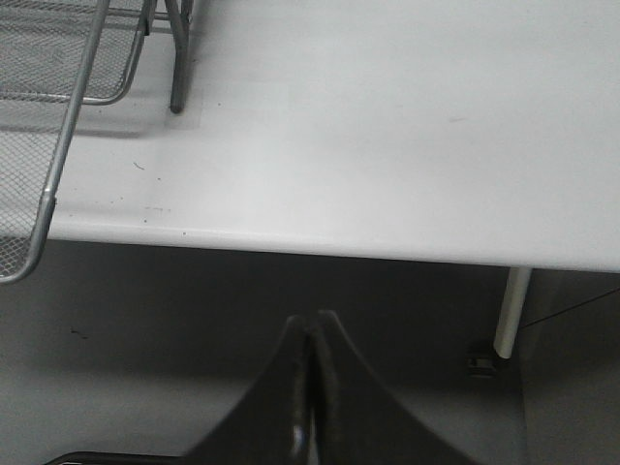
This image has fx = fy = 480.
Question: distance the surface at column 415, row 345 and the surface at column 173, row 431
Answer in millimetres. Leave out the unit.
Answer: 520

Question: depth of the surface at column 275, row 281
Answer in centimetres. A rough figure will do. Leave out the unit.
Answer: 99

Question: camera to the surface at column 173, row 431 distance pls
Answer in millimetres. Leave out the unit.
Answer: 957

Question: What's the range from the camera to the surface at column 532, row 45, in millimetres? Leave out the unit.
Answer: 455

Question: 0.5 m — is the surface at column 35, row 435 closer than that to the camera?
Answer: no

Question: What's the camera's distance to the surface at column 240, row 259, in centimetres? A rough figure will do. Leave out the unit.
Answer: 96

